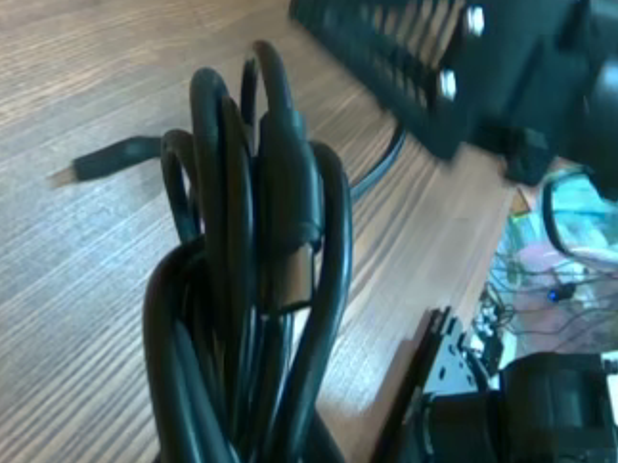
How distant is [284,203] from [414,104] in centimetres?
13.5

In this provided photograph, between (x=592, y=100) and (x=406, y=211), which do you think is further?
(x=406, y=211)

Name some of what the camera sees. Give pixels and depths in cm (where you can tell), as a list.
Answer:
- small plug (96, 163): 37.5 cm
- cords (243, 272)

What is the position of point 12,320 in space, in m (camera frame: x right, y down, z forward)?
(-0.152, 0.046, 0.307)

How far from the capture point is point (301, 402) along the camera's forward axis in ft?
0.262

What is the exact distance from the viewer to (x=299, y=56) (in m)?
0.597

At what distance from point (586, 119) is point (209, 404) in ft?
0.584

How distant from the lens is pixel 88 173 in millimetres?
368

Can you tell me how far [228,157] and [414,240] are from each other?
1.936ft

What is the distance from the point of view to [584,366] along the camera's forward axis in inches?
17.80

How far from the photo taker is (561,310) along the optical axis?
2.724 m

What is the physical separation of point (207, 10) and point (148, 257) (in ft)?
0.774

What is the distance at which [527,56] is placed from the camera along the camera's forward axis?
19.6 centimetres

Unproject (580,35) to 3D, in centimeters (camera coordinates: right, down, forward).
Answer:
(8.3, -6.0, 19.4)

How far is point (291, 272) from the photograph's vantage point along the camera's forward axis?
83mm

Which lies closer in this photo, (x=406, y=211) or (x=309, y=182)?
(x=309, y=182)

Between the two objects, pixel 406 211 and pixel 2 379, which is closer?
pixel 2 379

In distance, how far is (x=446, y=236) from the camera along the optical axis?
733 mm
